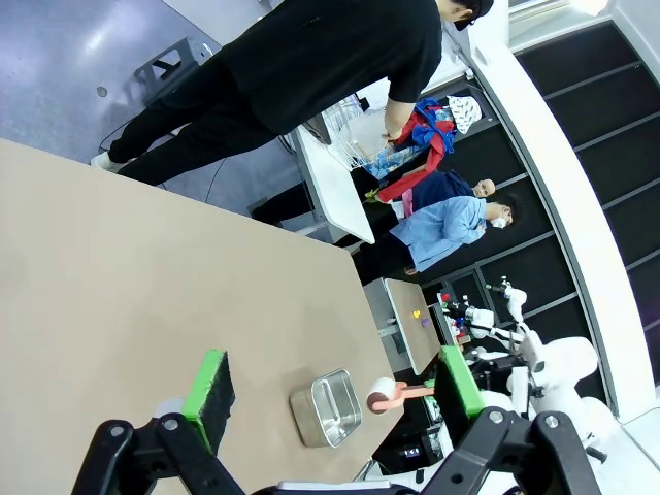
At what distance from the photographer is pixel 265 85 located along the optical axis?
3.323 ft

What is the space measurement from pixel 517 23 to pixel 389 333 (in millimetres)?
3038

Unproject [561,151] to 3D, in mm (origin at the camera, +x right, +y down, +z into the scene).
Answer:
(1938, -854, 2631)

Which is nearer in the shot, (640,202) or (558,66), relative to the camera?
(640,202)

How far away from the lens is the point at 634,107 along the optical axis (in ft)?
7.647

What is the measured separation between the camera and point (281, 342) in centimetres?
68.3

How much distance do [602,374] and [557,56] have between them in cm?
283.4

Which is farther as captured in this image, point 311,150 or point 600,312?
point 600,312

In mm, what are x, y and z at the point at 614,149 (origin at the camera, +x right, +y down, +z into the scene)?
(2407, -882, 2427)

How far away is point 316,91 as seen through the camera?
40.52 inches

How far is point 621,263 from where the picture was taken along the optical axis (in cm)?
235.3

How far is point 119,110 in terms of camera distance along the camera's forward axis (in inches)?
63.47

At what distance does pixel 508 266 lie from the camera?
283.4 centimetres

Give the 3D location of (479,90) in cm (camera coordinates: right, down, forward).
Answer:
(137.8, -150.1, 303.8)

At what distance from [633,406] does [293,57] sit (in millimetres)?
3355

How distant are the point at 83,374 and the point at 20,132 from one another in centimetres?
132.3

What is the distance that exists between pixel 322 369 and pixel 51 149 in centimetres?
135.2

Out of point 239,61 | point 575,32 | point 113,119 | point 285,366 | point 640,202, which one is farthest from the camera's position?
point 575,32

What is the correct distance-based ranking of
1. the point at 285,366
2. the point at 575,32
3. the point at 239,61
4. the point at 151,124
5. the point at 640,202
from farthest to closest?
the point at 575,32, the point at 640,202, the point at 151,124, the point at 239,61, the point at 285,366

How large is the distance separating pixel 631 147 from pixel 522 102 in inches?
42.41

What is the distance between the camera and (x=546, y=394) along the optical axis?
1.972ft

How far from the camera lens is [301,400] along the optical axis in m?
0.605
